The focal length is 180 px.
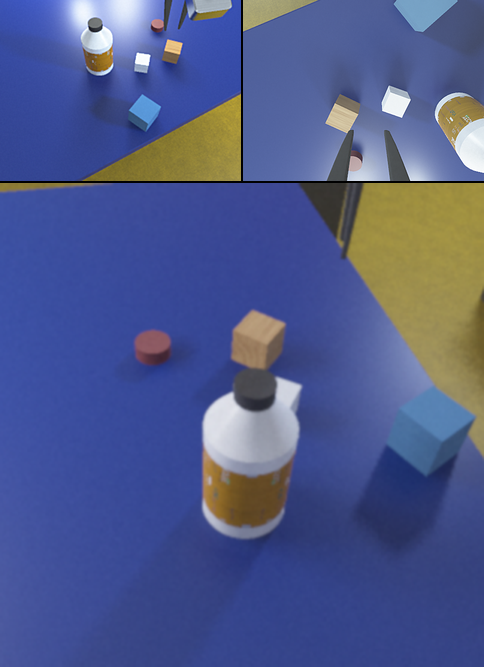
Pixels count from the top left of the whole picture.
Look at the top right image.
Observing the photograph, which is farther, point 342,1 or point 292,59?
point 292,59

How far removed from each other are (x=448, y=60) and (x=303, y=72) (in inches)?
8.94

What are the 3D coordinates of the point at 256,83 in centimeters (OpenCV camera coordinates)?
(-17.9, -1.2, 30.3)

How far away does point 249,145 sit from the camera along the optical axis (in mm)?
349

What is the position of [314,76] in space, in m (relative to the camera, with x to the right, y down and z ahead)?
(-0.080, -0.023, 0.292)

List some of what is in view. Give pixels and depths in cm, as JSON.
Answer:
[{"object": "bottle", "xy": [478, 136], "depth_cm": 19.2}, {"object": "block", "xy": [343, 114], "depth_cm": 26.8}, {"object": "cap", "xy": [355, 161], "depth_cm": 32.5}, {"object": "cube", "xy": [395, 101], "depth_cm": 26.2}]

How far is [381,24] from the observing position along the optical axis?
0.845ft

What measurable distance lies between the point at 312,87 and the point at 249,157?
209 millimetres

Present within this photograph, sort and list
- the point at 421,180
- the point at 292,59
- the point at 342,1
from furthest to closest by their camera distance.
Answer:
the point at 421,180 > the point at 292,59 > the point at 342,1

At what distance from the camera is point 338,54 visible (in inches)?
10.91

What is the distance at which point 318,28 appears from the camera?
10.46 inches

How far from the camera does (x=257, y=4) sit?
0.94 m

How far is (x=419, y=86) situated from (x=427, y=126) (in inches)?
3.06

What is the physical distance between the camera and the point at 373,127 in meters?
0.32

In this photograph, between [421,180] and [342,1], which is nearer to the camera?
[342,1]

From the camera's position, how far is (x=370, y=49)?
0.889 feet

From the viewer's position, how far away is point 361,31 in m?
0.26

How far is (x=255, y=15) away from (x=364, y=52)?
95.3cm
